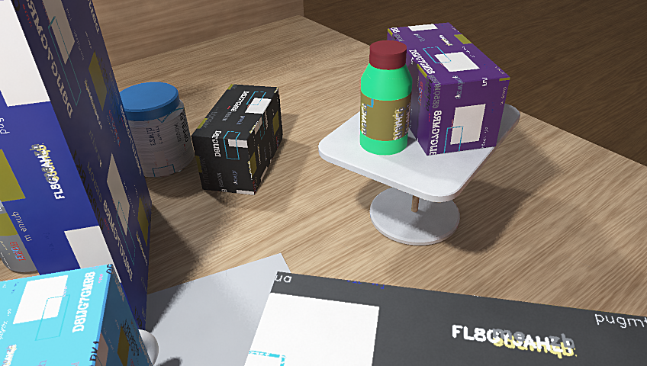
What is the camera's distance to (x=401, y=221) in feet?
1.75

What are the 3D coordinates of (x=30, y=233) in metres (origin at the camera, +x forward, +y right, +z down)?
(0.343, -0.197, 0.034)

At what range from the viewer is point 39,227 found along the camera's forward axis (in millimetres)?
341

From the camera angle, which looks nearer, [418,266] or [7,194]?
[7,194]

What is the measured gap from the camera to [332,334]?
7.91 inches

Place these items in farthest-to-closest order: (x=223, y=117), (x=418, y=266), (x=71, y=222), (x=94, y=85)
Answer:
(x=223, y=117)
(x=418, y=266)
(x=94, y=85)
(x=71, y=222)

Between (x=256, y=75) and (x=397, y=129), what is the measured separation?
1.528 feet

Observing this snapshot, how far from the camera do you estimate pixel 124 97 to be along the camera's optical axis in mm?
591

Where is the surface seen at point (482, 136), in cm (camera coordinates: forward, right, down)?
(44.6, 13.9, -4.1)

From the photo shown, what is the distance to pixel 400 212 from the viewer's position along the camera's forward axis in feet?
1.79

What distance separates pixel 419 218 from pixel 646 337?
1.128 feet

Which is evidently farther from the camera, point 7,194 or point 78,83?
point 78,83

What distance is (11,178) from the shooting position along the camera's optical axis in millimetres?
316

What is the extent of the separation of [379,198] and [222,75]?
16.50 inches

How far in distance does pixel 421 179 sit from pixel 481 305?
21.8 centimetres

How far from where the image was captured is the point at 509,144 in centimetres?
66.1

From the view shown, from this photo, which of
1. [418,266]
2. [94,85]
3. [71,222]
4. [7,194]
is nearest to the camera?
[7,194]

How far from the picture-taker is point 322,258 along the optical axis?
506 mm

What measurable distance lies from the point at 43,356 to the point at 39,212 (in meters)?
0.17

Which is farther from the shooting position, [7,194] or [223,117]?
[223,117]

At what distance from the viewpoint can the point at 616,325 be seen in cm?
20.1

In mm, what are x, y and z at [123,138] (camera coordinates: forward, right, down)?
(484, -190, -42)

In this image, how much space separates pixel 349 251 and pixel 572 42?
8.326ft
